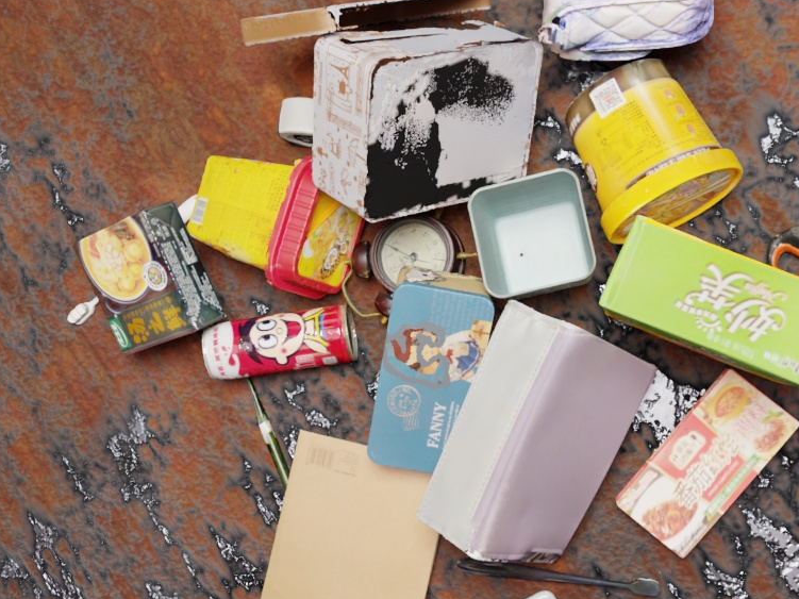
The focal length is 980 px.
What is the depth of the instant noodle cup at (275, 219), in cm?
87.1
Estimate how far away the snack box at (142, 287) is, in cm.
88.4
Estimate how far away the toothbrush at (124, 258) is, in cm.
94.1
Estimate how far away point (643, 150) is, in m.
0.748
